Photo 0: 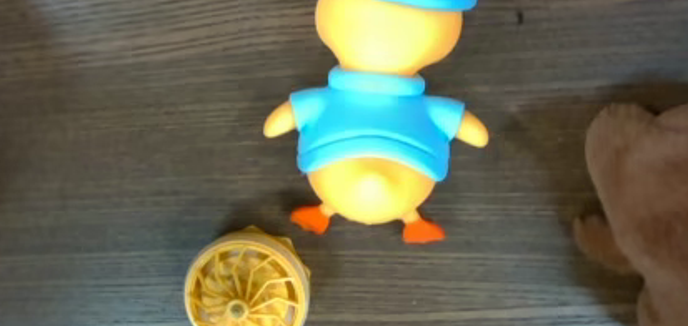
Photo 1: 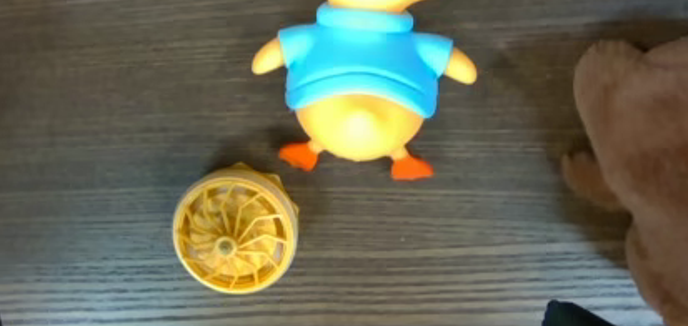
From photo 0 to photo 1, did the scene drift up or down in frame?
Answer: up
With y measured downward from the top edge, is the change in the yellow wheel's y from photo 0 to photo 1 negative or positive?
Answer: negative
